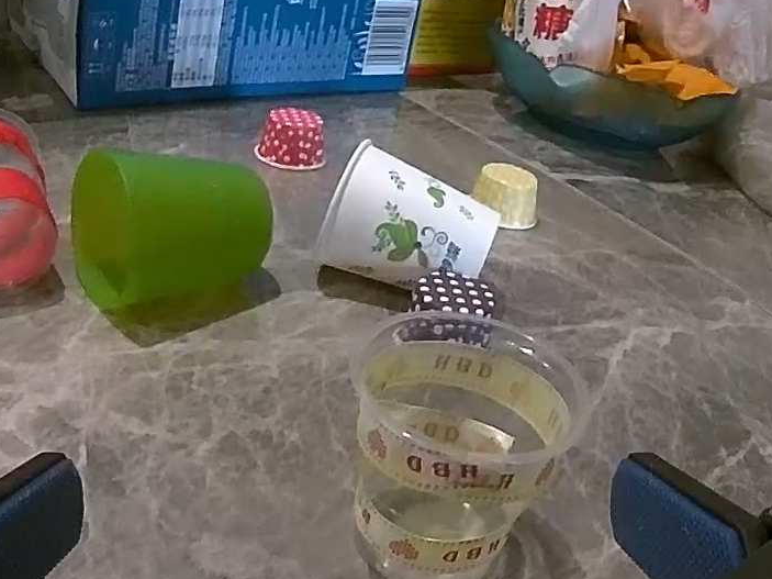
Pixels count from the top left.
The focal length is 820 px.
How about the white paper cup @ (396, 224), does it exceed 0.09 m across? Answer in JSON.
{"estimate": false}
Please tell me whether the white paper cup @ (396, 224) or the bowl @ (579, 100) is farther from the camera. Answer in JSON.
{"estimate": "bowl"}
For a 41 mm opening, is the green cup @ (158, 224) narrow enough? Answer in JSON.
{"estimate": false}
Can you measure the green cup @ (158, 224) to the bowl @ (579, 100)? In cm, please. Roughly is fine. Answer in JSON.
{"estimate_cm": 42}
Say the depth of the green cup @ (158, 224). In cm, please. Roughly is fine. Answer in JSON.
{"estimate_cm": 34}
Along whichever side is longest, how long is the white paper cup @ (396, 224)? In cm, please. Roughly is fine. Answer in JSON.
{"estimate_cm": 8}
